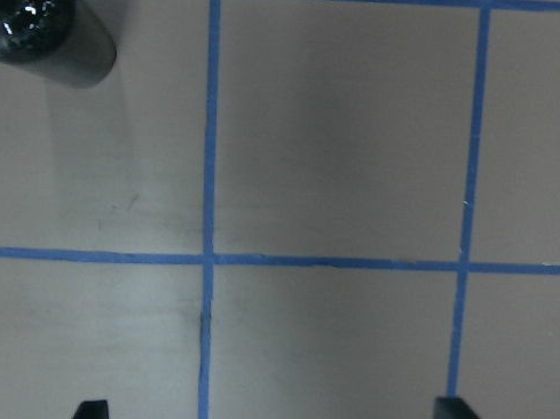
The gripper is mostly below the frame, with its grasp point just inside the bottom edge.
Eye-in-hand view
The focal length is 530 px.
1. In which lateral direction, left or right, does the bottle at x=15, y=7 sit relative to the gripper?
Left.
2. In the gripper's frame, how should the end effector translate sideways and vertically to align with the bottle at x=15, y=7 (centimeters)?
Left by 12.7 centimeters and up by 15.9 centimeters.
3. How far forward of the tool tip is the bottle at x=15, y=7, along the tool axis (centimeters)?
14.4 centimeters.
